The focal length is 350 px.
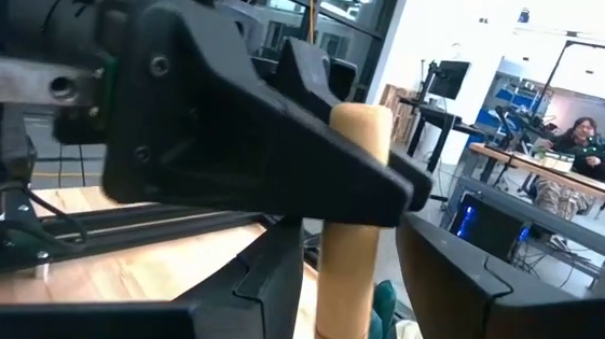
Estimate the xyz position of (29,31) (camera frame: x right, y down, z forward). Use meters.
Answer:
(-0.068, -0.035, 0.091)

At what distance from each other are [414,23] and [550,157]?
10.003 feet

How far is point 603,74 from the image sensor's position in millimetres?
3712

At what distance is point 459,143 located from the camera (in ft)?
12.448

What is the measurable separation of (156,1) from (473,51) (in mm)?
5647

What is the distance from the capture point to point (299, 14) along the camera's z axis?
4220mm

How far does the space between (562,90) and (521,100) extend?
688 mm

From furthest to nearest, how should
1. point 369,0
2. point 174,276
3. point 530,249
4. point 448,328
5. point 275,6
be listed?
point 369,0 > point 275,6 > point 530,249 > point 174,276 > point 448,328

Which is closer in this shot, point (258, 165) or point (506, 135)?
point (258, 165)

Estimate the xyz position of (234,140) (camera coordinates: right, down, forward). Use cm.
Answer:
(-1.9, -0.8, 9.9)

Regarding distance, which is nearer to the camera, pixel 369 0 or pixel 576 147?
pixel 576 147

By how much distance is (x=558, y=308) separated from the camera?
0.043 m

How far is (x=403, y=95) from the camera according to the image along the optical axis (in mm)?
5331

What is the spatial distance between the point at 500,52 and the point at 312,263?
5.364 meters

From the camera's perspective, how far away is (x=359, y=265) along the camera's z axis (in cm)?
10.0

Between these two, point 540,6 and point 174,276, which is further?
point 540,6

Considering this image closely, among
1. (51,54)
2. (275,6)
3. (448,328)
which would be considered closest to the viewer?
(448,328)

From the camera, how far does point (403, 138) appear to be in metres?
5.416

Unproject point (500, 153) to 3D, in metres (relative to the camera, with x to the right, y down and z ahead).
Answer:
(1.581, -0.128, 2.684)

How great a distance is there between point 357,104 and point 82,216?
49.5 centimetres

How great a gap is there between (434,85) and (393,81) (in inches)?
75.86

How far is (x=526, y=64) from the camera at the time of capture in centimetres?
464.3

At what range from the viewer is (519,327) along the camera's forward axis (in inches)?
1.98
